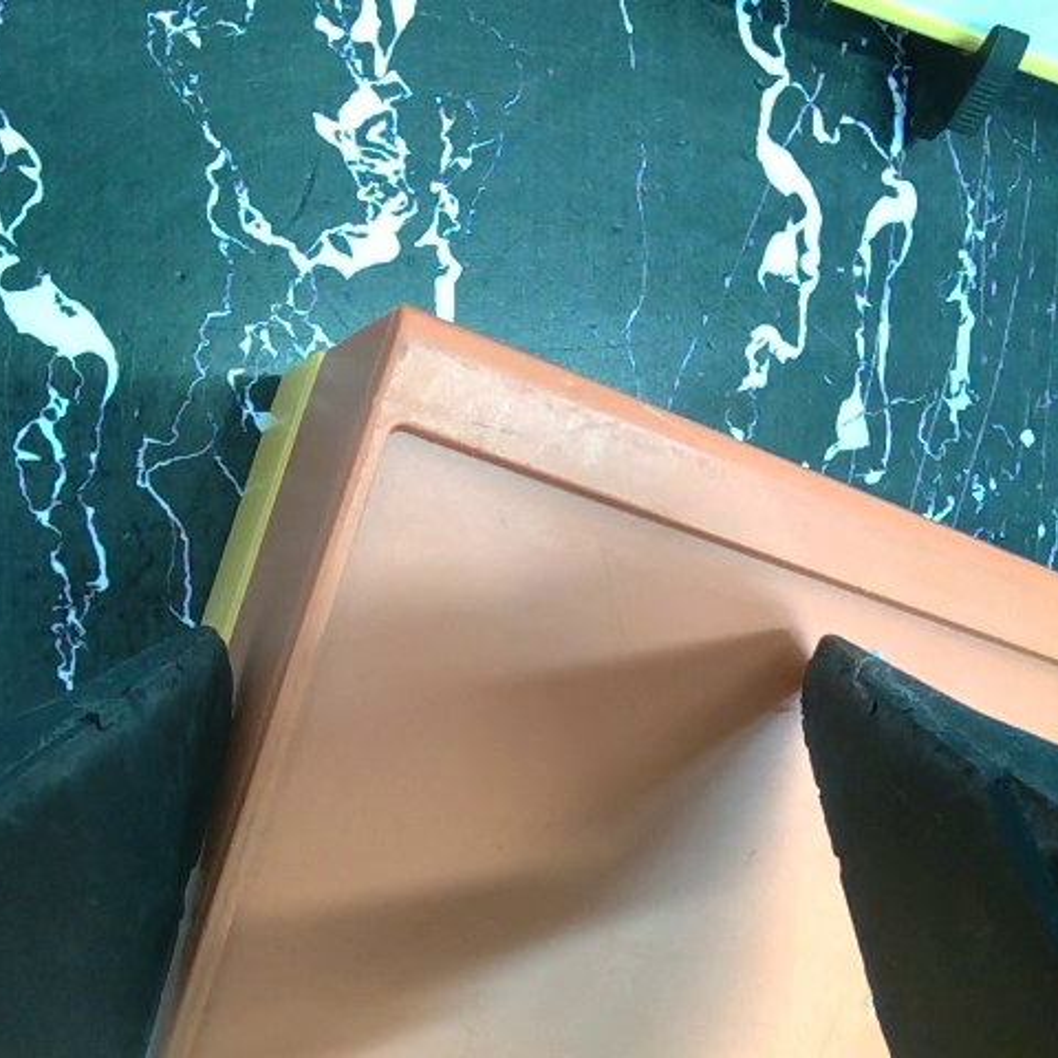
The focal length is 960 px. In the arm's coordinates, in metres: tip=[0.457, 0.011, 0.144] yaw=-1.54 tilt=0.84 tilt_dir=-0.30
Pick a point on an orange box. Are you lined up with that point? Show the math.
Orange box: pixel (536, 583)
Where the gripper would land if lowered straight down: (514, 651)
Error right in the picture ~ -0.002 m
Error up in the picture ~ 0.013 m
Picture right, in the arm's axes = (cos(yaw), sin(yaw)) = (cos(-1.54), sin(-1.54)) = (0.031, -1.000)
Picture up, in the arm's axes = (-sin(yaw), cos(yaw)) = (1.000, 0.031)
Move = error right * picture right + error up * picture up = -0.002 * (0.031, -1.000) + 0.013 * (1.000, 0.031) = (0.013, 0.002) m
Goal = tip + move = (0.457, 0.011) + (0.013, 0.002) = (0.470, 0.013) m
Length of the move = sqrt(0.013**2 + 0.002**2) = 0.013 m
Lined up (within 0.02 m)? 0.013 < 0.02, so yes
